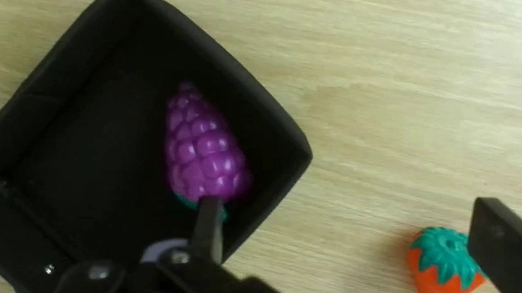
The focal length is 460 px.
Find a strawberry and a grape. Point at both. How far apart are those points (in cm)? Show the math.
Strawberry: pixel (441, 265), depth ≈ 26.5 cm
Grape: pixel (207, 149), depth ≈ 25.8 cm
Offset in the image plane ≈ 15.0 cm
Depth offset = 26.5 − 25.8 = 0.7 cm
Straight-line distance = √(offset in the image plane² + depth offset²) = √(15.0² + 0.7²) = 15.0 cm
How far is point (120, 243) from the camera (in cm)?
30.9
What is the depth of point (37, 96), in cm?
25.4
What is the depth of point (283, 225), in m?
0.306
